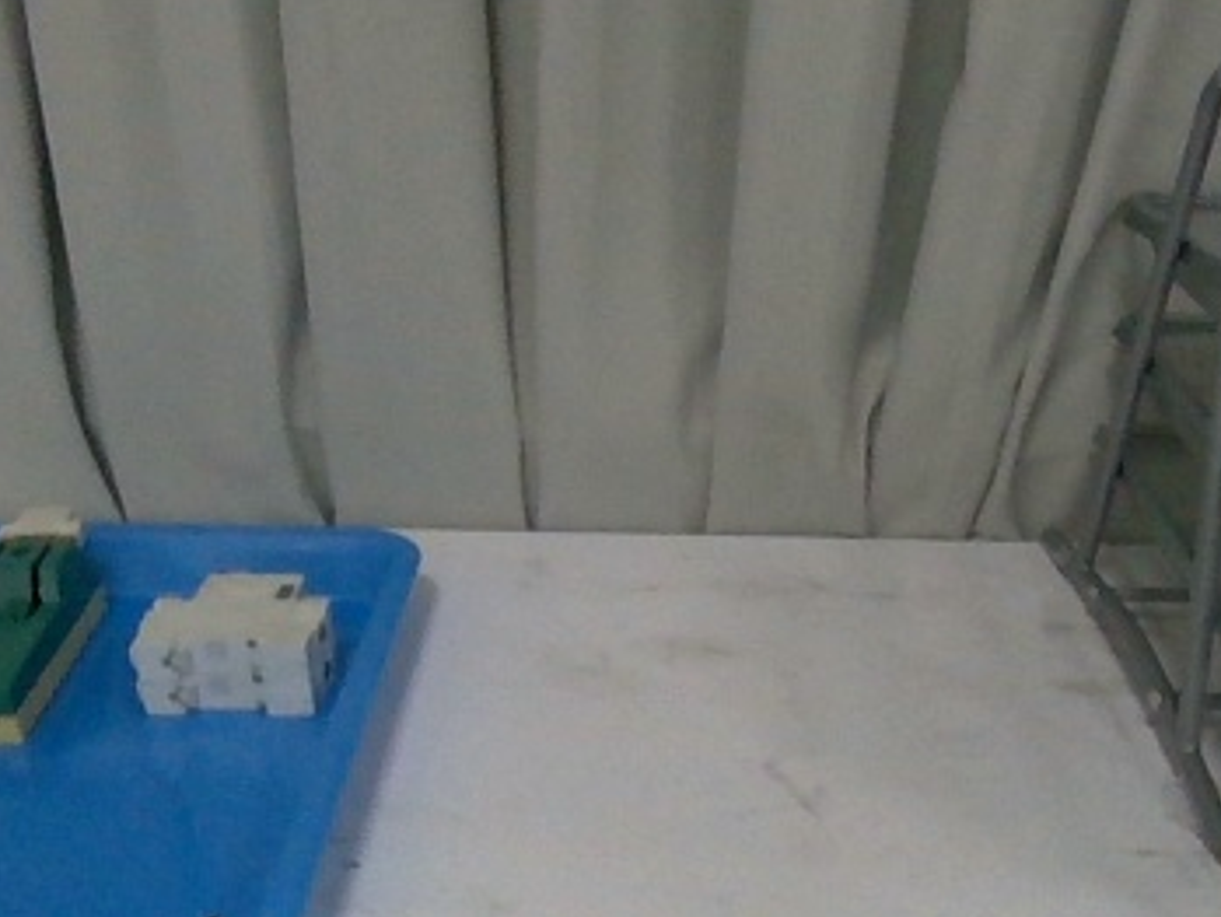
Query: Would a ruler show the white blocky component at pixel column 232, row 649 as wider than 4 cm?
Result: yes
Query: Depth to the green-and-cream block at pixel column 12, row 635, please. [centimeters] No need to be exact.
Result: 59 cm.
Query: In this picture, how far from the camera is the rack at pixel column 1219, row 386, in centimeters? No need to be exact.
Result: That's 52 cm.
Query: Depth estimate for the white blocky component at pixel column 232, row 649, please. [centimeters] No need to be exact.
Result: Close to 58 cm.
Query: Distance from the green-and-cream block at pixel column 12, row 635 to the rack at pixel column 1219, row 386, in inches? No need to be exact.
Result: Estimated: 20 in.
